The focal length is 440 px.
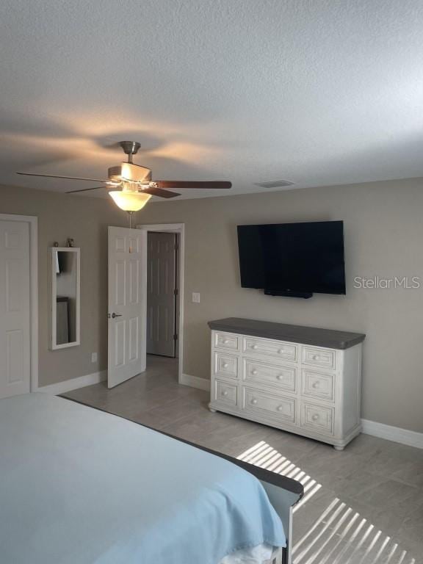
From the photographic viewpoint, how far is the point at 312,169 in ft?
11.4

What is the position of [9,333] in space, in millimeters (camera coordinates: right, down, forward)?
(-2162, 553, 4652)

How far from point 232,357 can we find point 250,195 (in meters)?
1.78

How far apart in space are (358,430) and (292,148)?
2.71m

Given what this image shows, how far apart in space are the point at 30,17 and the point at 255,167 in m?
2.29

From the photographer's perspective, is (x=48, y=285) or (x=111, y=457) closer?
(x=111, y=457)

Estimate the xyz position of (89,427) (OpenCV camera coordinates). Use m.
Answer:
(-0.67, 0.80, 2.40)

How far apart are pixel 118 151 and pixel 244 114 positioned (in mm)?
1127

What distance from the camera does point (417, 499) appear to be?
303 cm

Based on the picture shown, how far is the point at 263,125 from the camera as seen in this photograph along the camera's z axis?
239cm

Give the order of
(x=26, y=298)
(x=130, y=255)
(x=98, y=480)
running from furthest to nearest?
1. (x=130, y=255)
2. (x=26, y=298)
3. (x=98, y=480)

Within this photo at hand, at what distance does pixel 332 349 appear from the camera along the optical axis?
3.81 m

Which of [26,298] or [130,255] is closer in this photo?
[26,298]

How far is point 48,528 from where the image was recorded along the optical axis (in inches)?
60.5

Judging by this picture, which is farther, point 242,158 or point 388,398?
point 388,398

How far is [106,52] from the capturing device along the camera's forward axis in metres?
1.58

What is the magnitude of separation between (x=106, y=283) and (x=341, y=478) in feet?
11.8

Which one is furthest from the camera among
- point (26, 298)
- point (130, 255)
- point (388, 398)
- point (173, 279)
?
point (173, 279)

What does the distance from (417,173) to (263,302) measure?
6.55 feet

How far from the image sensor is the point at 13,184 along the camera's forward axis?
14.7ft

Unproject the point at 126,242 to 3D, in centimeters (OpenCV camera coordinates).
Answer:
(-108, -50, 555)

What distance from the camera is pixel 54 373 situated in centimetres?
509

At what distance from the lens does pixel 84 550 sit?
144cm
